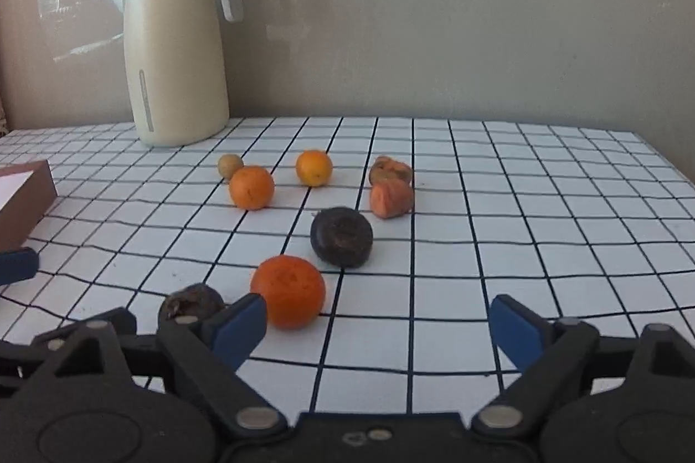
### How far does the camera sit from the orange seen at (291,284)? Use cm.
approximately 21.5 centimeters

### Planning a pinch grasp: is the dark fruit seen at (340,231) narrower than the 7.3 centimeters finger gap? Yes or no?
yes

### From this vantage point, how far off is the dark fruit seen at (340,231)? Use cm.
approximately 27.0 centimeters

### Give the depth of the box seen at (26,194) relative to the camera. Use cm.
approximately 29.4 centimeters

